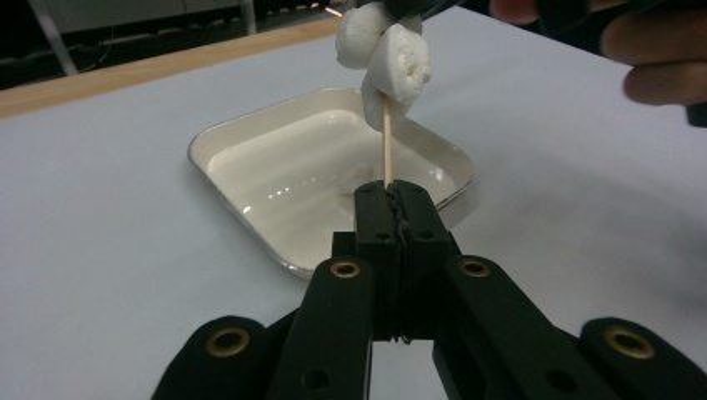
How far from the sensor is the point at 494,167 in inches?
10.76

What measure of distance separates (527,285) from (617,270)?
6.0 centimetres

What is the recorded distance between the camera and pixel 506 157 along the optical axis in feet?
0.930

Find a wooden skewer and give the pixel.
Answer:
(387, 145)

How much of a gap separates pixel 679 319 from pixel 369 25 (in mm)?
217

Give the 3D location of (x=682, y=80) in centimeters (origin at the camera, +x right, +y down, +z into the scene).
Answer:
(12.6, -4.6, 13.8)

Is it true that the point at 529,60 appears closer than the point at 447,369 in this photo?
No

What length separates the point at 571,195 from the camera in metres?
0.255

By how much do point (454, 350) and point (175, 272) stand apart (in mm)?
165

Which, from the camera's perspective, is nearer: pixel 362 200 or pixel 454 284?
pixel 454 284

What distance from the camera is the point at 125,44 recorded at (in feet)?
5.742

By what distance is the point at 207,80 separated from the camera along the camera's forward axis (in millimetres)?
339

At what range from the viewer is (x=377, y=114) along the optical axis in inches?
6.36

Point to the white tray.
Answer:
(252, 175)

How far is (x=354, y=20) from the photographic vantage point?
5.62 inches

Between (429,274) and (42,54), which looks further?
(42,54)

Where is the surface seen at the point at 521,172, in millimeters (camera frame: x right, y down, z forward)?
(126, -21, 271)

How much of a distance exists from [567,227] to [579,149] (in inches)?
3.98

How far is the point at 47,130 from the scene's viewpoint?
0.270 m
